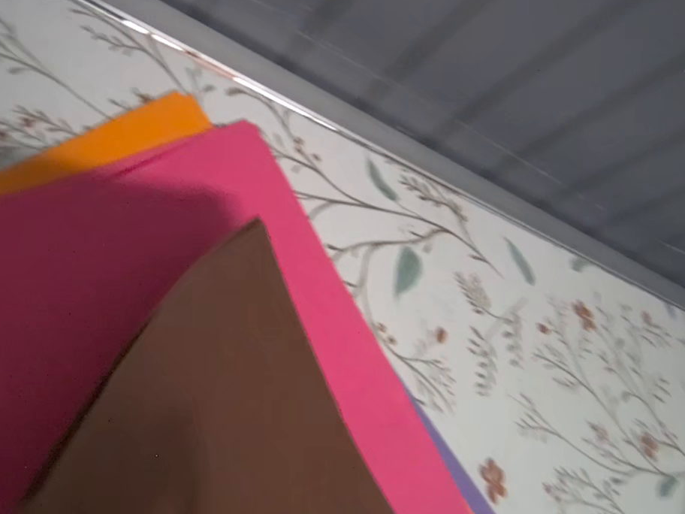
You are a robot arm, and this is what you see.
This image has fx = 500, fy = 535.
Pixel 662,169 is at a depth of 0.407m.
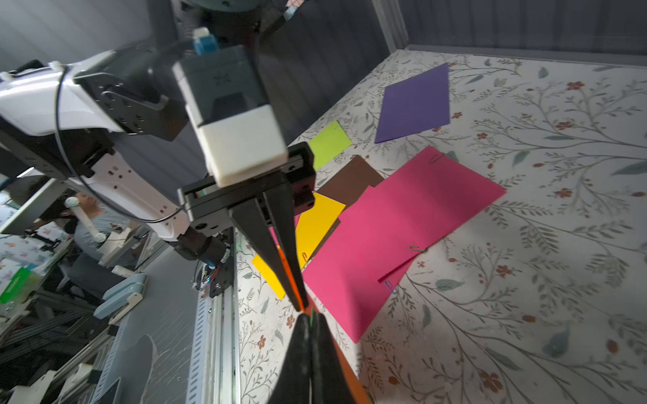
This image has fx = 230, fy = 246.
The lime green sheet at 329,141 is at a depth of 0.634m.
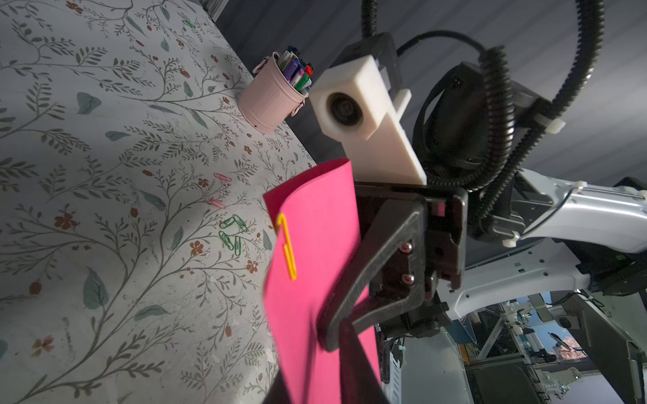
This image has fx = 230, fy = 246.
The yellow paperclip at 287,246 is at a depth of 0.078m.
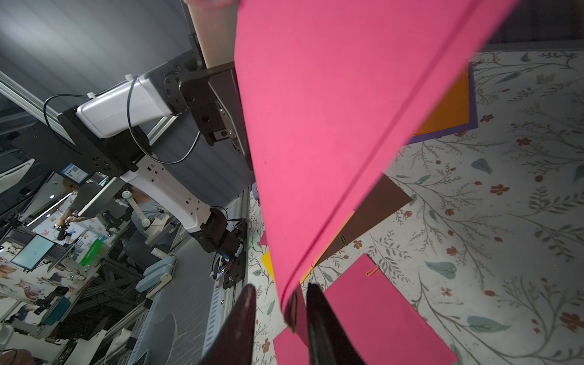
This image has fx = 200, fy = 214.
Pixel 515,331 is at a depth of 0.192m.
